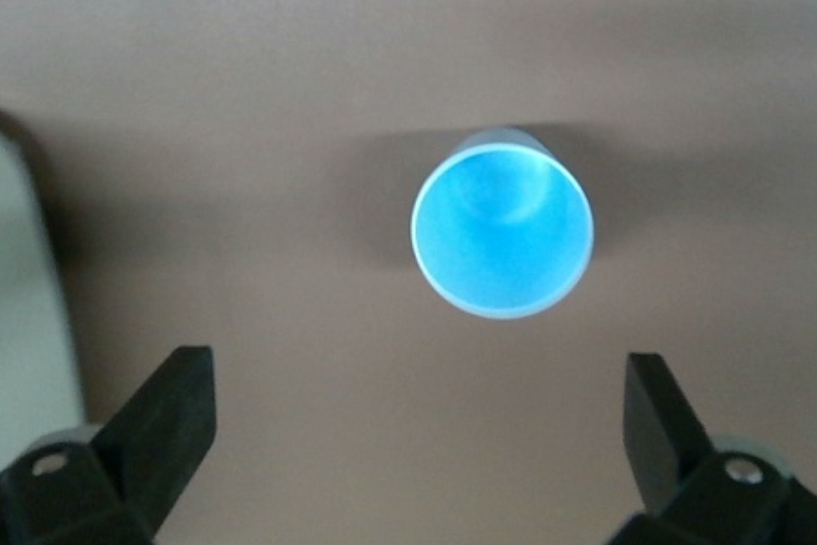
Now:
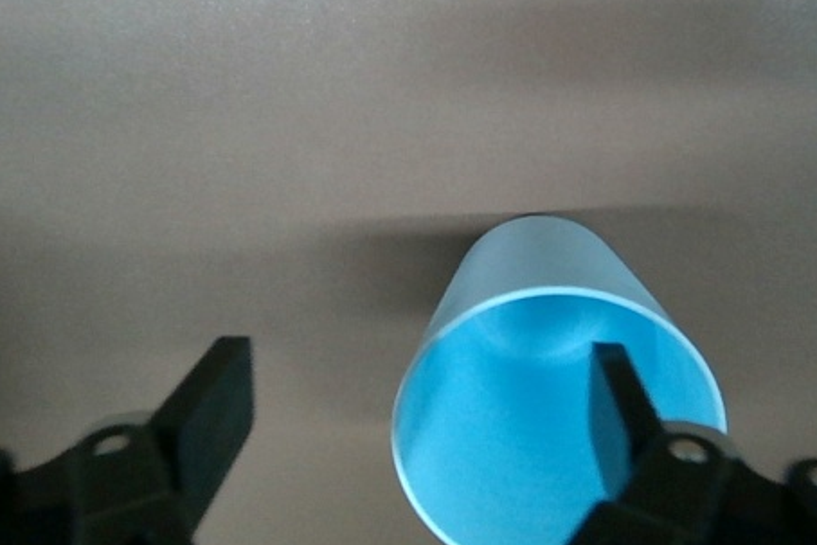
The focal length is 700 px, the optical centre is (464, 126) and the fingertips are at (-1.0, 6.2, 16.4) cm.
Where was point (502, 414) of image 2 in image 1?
[479, 249]
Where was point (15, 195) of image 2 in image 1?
[159, 120]
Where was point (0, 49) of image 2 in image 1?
[154, 27]
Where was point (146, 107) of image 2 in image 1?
[247, 62]
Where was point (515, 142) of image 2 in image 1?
[484, 83]
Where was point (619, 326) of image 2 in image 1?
[546, 195]
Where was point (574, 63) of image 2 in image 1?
[521, 33]
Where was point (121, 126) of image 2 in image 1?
[231, 75]
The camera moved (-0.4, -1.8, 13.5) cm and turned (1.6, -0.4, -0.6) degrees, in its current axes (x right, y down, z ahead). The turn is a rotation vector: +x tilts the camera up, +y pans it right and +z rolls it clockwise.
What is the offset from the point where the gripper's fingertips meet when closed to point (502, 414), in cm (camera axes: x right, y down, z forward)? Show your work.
In image 1: (479, 249)
Lens distortion: small
Without the rotation = (479, 249) rotated by (-1.6, 0.4, 0.6) degrees = (483, 269)
Disparity in y = 269 - 414 = -145 px
Pixels from centre = 269 - 126 = 143 px
Depth = (focal length * move down - pixels from centre * move ahead) / disparity = (700 * (-1.8) - 143 * 13.5) / (-145) = (-1260 - 1930.5) / (-145) = -3190.5 / (-145) = 22.0 cm
Right of the camera = (x - centre x) * depth / focal length = (502 - 464) * 22.0 / 700 = 1.2 cm
Down from the camera = (y - centre y) * depth / focal length = (414 - 126) * 22.0 / 700 = 9.1 cm
From the fingertips = (right, down, depth) - fingertips = (1.2, 9.1, 22.0) - (-1.0, 6.2, 16.4) = (2.2, 2.9, 5.6) cm
Between the fingers? no
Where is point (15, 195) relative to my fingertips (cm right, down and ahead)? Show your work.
In image 1: (159, 120)
Lens distortion: small
Without the rotation = (159, 120) rotated by (-1.6, 0.4, 0.6) degrees = (165, 136)
Disparity in x = 165 - 15 = 150 px
Pixels from centre = 165 - 464 = -299 px
Depth = (focal length * move right - pixels from centre * move ahead) / disparity = (700 * (-0.4) - (-299) * 13.5) / 150 = (-280 - (-4036.5)) / 150 = 3756.5 / 150 = 25.0 cm
Right of the camera: about -16.2 cm
Down from the camera: about 2.5 cm
From the fingertips = (right, down, depth) - fingertips = (-16.2, 2.5, 25.0) - (-1.0, 6.2, 16.4) = (-15.2, -3.7, 8.6) cm
Between the fingers? no
